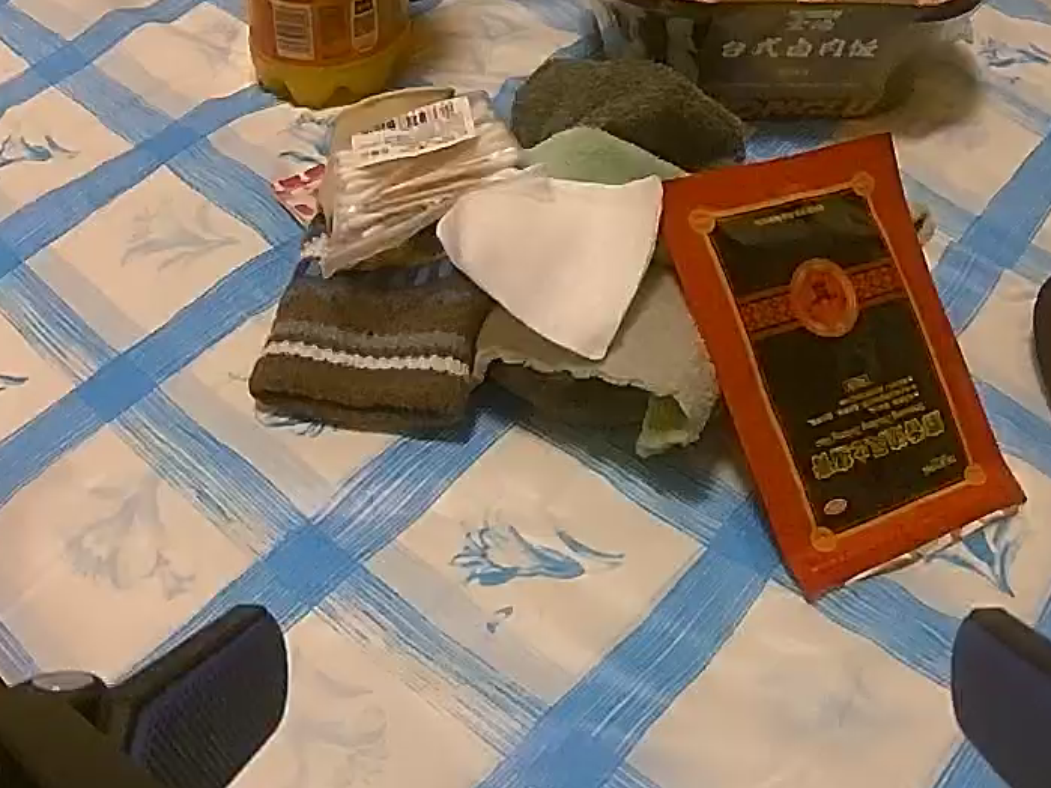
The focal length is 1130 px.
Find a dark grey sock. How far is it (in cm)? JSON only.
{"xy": [627, 112], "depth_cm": 46.8}
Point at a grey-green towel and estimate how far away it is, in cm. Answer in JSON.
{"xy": [635, 375], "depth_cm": 38.6}
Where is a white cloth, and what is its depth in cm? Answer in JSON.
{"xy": [560, 262], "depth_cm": 39.7}
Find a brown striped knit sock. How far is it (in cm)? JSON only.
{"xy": [372, 360], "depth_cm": 42.7}
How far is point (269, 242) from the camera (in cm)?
49.2
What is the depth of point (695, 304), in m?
0.406
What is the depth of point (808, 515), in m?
0.396
